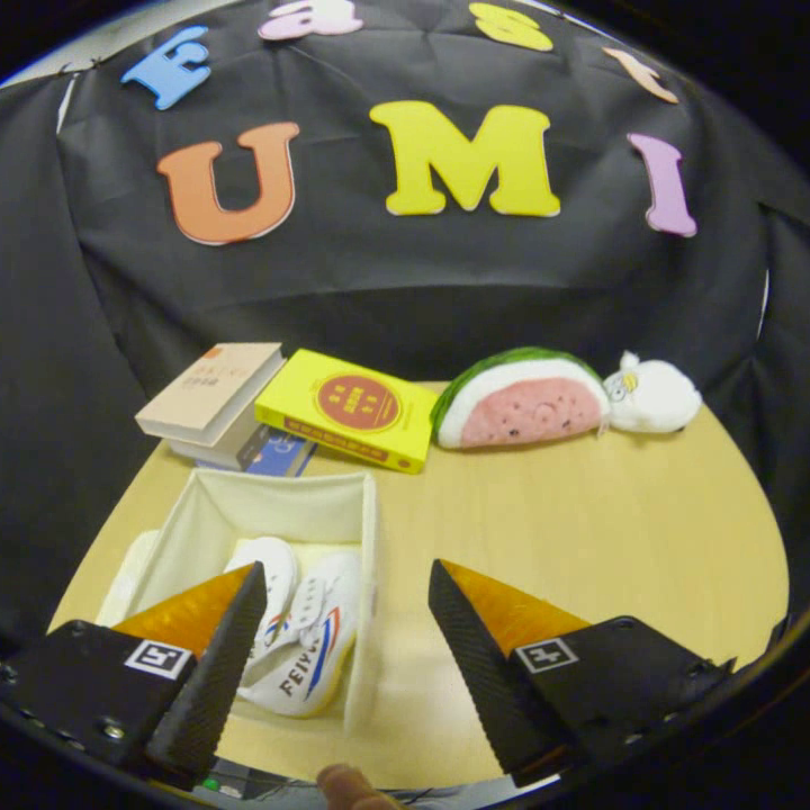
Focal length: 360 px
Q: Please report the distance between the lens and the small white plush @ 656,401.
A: around 442mm
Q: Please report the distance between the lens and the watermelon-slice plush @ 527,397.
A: around 482mm
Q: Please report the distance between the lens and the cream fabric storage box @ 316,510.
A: around 359mm
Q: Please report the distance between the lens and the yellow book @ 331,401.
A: around 557mm
